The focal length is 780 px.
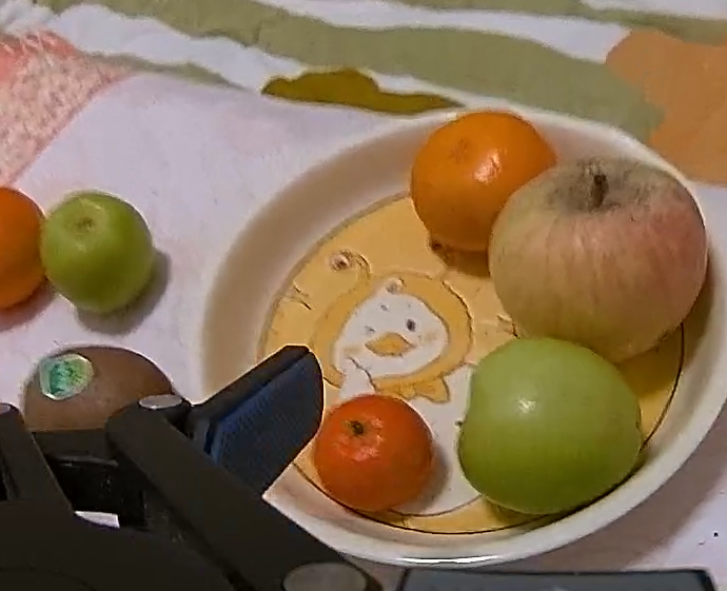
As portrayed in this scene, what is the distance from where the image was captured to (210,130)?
1.398ft

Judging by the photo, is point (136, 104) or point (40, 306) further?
point (136, 104)

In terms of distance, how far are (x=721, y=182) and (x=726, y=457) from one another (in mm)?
371

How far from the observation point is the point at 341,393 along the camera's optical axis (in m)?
0.30

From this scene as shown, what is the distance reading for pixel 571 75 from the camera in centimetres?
64.6

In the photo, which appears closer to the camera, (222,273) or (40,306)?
(222,273)

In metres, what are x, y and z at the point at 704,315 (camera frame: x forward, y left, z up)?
(0.258, -0.118, -0.009)

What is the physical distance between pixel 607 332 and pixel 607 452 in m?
0.04

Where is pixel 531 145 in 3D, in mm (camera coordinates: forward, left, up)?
(294, -64, 57)

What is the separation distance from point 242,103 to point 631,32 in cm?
41.2

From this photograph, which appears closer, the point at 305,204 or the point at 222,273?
the point at 222,273

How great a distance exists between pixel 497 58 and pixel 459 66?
0.04 metres

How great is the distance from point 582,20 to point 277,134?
1.380 feet

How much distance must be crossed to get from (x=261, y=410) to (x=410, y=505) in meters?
0.15

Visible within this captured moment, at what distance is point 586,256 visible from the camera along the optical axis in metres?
0.23

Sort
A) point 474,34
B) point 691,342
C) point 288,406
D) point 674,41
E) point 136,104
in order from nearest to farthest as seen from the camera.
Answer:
point 288,406, point 691,342, point 136,104, point 674,41, point 474,34

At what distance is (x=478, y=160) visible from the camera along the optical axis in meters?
0.29

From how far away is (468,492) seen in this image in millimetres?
259

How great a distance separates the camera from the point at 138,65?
87.2 cm

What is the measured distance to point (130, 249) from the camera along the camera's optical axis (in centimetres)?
33.6

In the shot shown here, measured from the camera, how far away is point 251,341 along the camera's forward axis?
1.026 feet

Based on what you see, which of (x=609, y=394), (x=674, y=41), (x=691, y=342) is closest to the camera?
(x=609, y=394)

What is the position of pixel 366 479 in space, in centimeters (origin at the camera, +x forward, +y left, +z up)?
(24.5, 0.1, -5.8)
